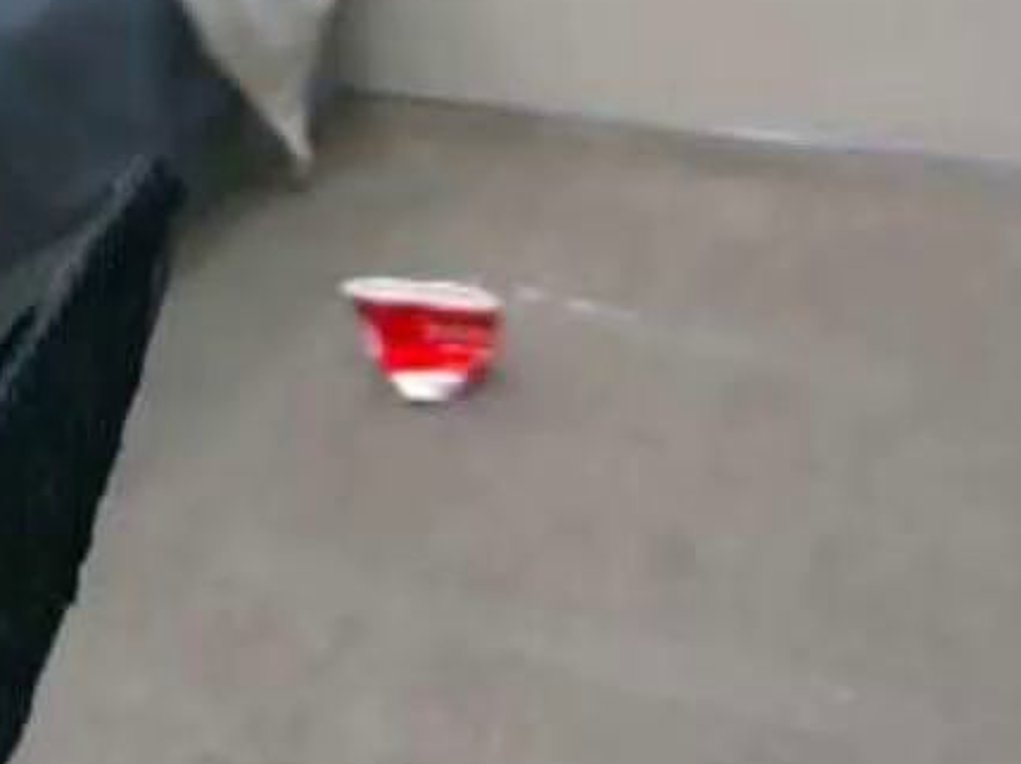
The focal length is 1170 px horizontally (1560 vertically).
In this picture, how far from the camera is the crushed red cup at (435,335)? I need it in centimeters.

111.4 cm

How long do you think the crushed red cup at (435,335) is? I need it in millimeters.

131 mm

